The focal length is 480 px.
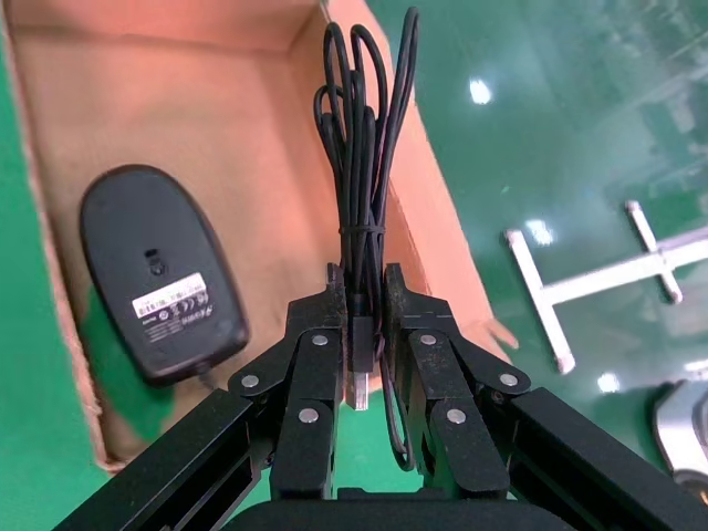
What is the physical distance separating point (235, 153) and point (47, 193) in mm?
107

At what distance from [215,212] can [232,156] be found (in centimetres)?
4.2

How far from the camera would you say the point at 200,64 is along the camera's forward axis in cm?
30.5

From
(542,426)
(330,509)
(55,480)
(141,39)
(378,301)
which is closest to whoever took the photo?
(330,509)

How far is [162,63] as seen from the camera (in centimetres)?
29.1

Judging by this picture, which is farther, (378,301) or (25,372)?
(25,372)

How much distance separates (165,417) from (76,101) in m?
0.177

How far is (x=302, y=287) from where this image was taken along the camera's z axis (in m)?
0.286

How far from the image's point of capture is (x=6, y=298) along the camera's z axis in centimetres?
21.1

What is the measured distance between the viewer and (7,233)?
221 millimetres

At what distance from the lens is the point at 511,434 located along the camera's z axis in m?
0.097

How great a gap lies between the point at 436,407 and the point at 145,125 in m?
0.250

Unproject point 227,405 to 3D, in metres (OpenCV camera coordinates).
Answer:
(-0.025, 0.027, 0.093)

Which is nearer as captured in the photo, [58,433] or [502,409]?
[502,409]

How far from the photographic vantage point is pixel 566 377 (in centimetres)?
38.4

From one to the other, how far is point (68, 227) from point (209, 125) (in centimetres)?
10.6

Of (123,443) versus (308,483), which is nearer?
(308,483)

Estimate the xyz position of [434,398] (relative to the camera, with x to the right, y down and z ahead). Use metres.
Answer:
(0.015, 0.025, 0.093)

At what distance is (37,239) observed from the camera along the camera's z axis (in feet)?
0.745

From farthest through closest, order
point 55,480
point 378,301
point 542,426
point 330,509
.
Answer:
point 55,480, point 378,301, point 542,426, point 330,509

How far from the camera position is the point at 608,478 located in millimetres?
78

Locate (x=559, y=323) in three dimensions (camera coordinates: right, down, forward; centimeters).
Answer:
(16.8, 4.8, 40.3)

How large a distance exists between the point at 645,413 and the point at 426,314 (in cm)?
39.3
